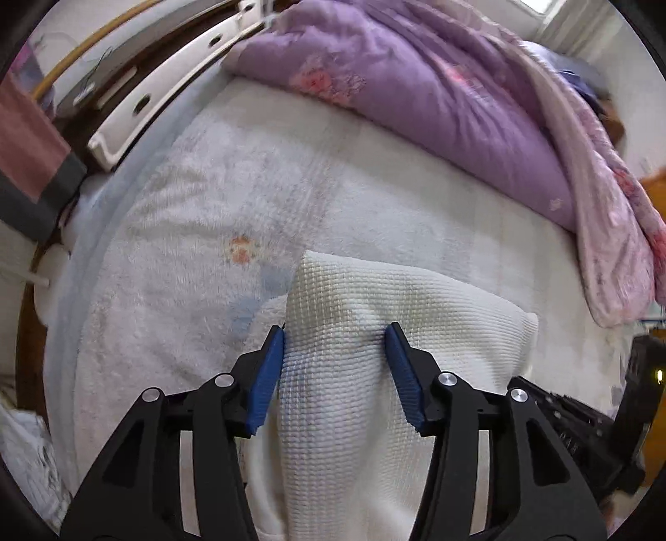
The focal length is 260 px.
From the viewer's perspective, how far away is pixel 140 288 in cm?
23.5

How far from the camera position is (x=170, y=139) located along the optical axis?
291 millimetres

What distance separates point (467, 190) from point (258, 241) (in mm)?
334

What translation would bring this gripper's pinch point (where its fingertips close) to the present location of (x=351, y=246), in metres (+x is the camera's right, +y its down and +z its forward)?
(0.022, -0.060, 0.171)

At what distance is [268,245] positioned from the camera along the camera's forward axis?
280 millimetres

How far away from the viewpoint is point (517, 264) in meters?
0.352

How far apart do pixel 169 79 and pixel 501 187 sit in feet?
4.218

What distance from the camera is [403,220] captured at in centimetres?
32.8

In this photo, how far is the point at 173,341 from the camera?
0.229m

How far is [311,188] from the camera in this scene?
1.026ft

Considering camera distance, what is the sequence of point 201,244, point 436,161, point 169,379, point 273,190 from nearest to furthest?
point 169,379 → point 201,244 → point 273,190 → point 436,161

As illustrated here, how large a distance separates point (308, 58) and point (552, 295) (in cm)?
59.9

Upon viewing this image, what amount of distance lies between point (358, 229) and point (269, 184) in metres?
0.124

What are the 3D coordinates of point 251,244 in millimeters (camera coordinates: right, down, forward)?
(-91, -27, 276)

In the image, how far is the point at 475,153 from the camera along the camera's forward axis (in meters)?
0.338

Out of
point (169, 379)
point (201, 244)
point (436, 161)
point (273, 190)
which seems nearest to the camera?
point (169, 379)

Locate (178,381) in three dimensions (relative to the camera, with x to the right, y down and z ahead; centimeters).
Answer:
(-16.5, 12.1, 21.7)

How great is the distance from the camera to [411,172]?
354mm

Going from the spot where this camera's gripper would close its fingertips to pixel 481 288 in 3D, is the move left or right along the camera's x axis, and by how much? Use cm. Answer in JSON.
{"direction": "right", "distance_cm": 21.6}

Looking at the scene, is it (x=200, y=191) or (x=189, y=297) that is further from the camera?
(x=200, y=191)

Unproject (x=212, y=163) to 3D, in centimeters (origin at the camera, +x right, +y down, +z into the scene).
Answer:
(-15.9, -13.9, 29.2)

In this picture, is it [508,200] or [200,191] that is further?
[508,200]

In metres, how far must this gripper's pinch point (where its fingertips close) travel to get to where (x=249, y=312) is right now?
0.153

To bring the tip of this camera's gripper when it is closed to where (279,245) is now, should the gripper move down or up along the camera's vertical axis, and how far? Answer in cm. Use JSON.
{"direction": "up", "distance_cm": 6.1}

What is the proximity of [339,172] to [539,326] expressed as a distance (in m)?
0.420

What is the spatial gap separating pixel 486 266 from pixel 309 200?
0.274 metres
